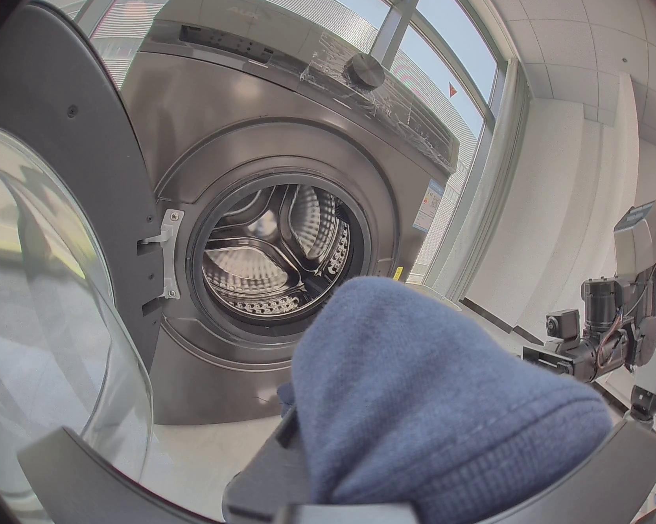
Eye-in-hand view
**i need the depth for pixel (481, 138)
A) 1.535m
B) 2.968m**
A

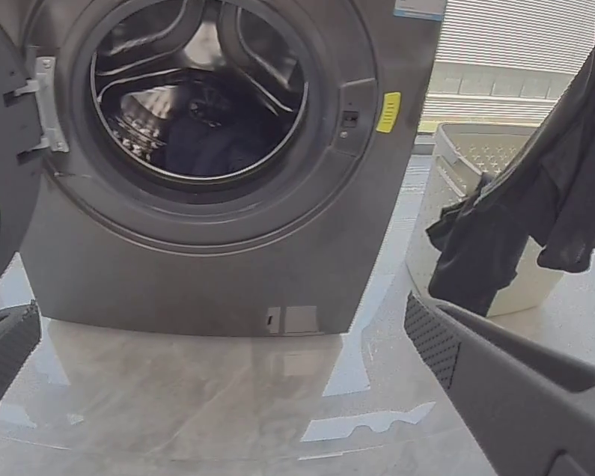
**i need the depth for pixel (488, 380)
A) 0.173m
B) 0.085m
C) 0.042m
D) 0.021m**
B

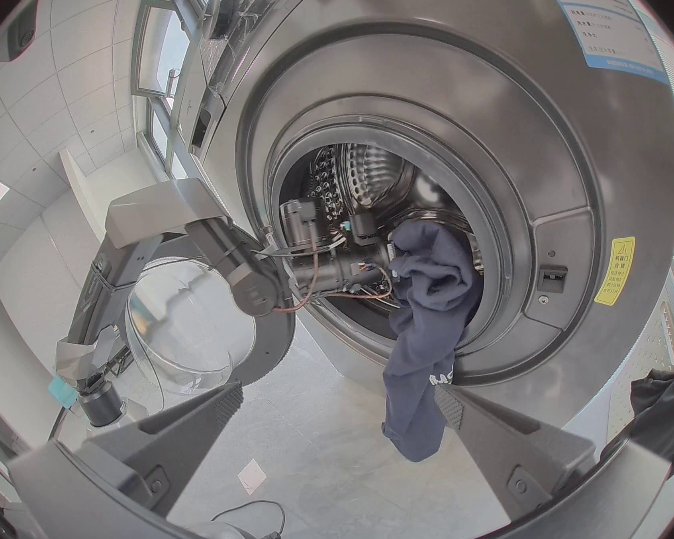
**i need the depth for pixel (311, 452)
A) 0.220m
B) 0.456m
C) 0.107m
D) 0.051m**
B

